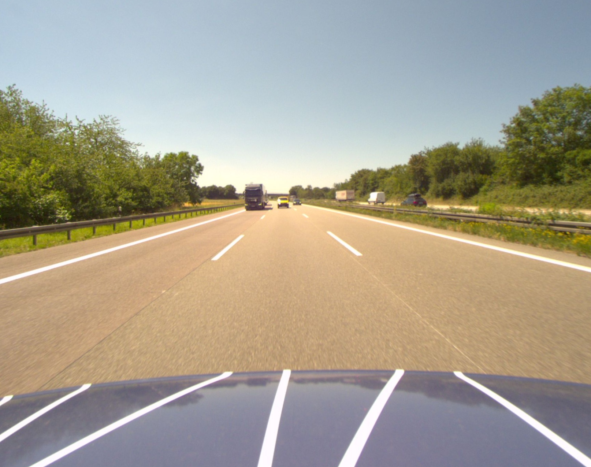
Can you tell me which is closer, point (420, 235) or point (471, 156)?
point (420, 235)

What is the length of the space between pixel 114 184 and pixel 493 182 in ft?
172

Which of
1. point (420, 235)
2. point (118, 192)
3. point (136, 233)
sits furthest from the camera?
point (118, 192)

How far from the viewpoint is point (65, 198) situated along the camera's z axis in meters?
20.4

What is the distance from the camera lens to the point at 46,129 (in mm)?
28196

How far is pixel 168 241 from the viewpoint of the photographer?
552 inches

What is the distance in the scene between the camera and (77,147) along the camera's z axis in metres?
23.1

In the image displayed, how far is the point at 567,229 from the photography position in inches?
388

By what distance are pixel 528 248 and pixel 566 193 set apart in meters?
34.2

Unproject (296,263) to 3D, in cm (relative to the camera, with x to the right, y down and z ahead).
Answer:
(1, 74, 861)

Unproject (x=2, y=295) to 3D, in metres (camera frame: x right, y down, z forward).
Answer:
(-5.55, 1.15, 6.29)

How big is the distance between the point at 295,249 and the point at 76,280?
601cm

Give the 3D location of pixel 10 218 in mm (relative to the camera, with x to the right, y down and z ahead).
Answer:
(-14324, -751, 16374)

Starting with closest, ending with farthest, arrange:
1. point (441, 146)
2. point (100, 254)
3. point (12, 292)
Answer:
point (12, 292), point (100, 254), point (441, 146)

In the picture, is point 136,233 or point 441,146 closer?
point 136,233

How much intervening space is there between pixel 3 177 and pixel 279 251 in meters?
17.1

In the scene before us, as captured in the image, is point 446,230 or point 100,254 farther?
point 446,230

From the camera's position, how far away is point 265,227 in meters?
19.2

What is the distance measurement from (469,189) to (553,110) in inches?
680

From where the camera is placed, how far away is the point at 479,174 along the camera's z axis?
5511 cm

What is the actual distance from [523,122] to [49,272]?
170 feet

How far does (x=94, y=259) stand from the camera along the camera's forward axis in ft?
33.7

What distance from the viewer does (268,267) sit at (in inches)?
327
